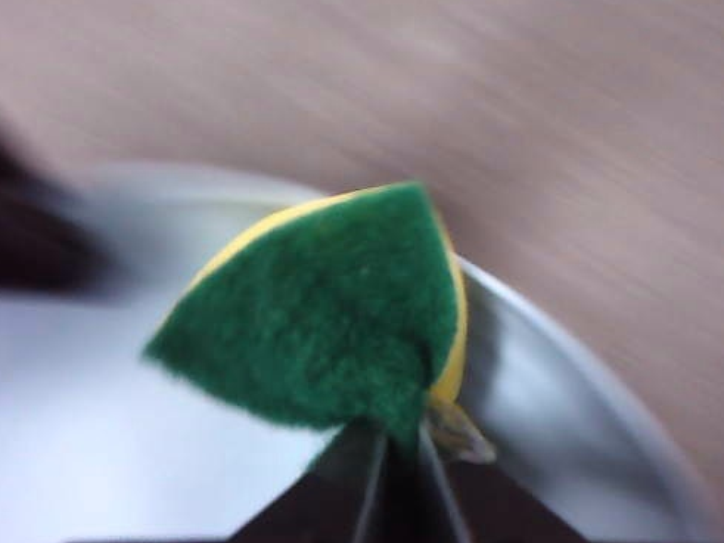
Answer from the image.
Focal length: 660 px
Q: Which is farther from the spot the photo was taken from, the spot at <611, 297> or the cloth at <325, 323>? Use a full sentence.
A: Measured from the camera, the farther of the spot at <611, 297> and the cloth at <325, 323> is the spot at <611, 297>.
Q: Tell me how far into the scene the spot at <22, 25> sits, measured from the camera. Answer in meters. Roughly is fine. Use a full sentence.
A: The spot at <22, 25> is at a depth of 0.44 meters.
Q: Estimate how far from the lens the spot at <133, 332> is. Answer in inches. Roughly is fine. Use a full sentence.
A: The estimated depth of the spot at <133, 332> from the camera is 9 inches.
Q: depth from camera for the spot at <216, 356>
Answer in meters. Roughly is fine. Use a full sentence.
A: The depth of the spot at <216, 356> is 0.15 meters.
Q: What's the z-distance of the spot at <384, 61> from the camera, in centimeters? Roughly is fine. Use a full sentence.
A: From where the picture was taken, the spot at <384, 61> is about 40 centimeters away.
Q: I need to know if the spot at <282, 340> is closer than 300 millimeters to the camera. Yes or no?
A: Yes.
